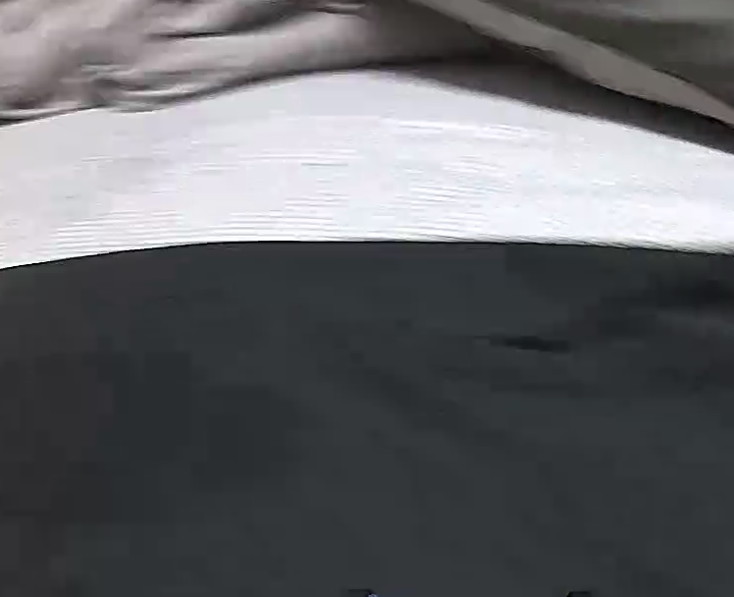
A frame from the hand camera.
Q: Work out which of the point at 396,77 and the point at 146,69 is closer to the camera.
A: the point at 396,77
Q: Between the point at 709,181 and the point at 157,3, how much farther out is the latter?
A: around 326mm
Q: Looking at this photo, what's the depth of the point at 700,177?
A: around 368mm
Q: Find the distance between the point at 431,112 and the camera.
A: around 479mm
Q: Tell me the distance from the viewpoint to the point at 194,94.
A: around 642mm
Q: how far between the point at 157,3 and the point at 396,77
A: around 353mm
